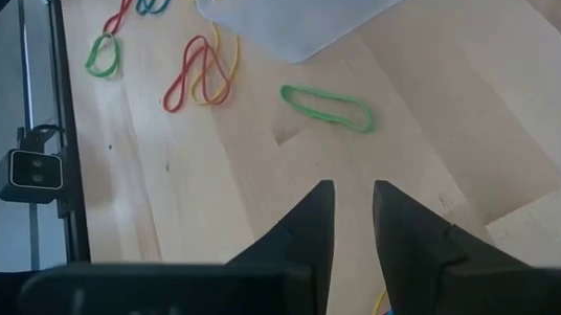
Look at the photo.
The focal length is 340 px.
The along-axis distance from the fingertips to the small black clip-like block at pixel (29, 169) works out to 21 cm.
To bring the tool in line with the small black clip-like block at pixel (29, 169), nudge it left.
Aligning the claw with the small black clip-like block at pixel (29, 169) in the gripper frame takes 30 cm to the left and 8 cm down.
